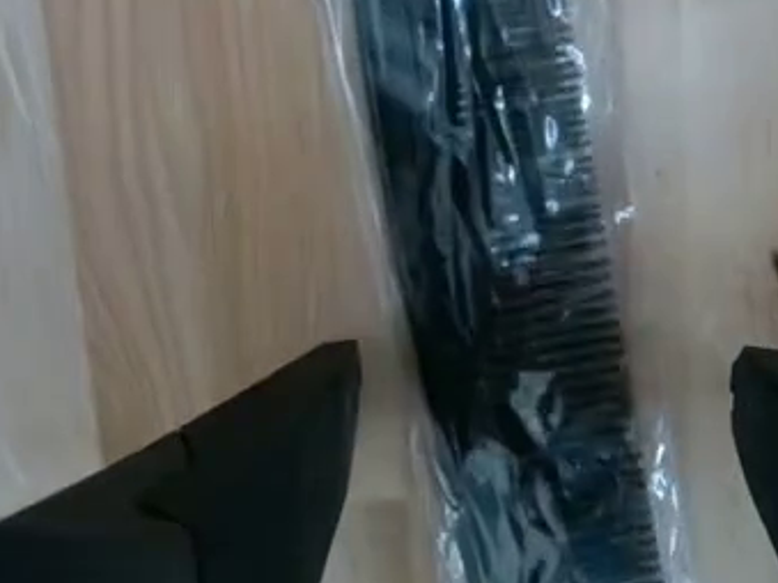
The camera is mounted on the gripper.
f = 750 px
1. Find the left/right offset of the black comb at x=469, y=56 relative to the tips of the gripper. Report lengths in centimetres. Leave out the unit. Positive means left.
1.1
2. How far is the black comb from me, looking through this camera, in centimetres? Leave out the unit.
9.3
